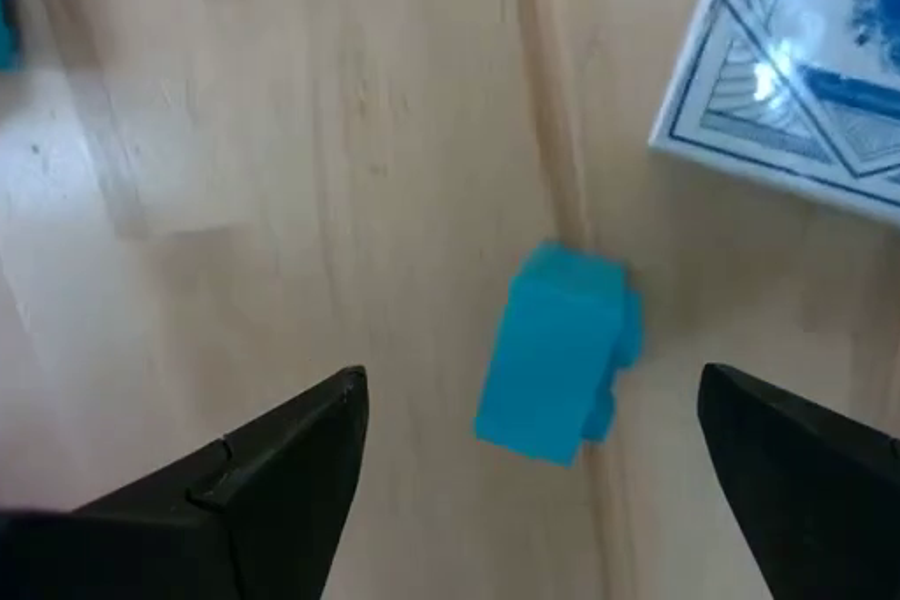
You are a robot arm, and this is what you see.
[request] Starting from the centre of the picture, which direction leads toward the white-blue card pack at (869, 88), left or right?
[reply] Right.
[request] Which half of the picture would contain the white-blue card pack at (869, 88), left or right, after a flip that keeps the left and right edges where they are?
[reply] Right.
